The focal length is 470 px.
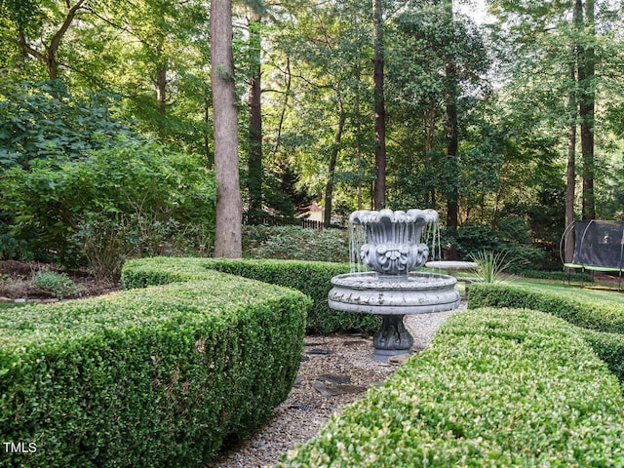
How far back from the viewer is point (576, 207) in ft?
61.1

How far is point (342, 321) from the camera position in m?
6.60

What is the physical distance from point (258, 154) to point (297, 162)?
423cm

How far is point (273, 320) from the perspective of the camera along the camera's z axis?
11.1 ft

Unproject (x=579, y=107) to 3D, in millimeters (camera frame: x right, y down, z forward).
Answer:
(7839, -3698, 13789)

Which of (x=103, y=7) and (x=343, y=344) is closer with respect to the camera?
(x=343, y=344)

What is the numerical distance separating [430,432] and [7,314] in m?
2.20

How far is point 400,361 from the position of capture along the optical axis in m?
5.22

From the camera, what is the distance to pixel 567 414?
164cm

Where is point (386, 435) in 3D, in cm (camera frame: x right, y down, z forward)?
(22, 60, 140)

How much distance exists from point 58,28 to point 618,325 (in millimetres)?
14846

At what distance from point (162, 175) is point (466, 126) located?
10870 millimetres

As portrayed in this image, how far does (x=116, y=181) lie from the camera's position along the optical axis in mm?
7691

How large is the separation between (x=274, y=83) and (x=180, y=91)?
17.2ft

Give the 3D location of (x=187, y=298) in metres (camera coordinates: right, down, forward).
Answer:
(-0.83, 0.44, 3.16)

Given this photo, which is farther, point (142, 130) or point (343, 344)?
point (142, 130)

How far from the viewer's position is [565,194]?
51.7ft

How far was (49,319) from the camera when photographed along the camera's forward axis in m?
2.37

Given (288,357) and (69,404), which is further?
(288,357)

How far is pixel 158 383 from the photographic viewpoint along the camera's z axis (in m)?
2.37

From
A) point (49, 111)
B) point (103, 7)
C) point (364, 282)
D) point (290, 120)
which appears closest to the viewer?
point (364, 282)

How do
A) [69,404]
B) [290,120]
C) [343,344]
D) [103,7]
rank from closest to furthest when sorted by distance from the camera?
[69,404], [343,344], [103,7], [290,120]

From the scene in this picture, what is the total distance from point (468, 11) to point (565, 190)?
6.97m
